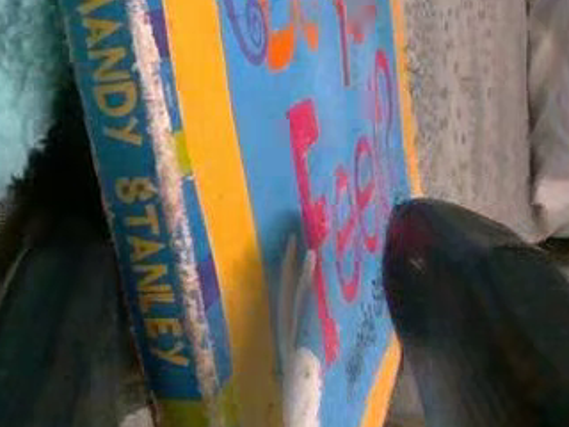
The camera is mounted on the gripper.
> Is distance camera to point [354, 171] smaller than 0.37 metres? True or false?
true
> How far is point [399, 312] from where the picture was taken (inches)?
4 inches
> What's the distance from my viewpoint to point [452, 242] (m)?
0.08 metres
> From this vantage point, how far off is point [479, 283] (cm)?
8 centimetres
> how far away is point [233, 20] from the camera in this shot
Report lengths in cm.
10 centimetres
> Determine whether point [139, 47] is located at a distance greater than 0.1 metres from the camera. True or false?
false
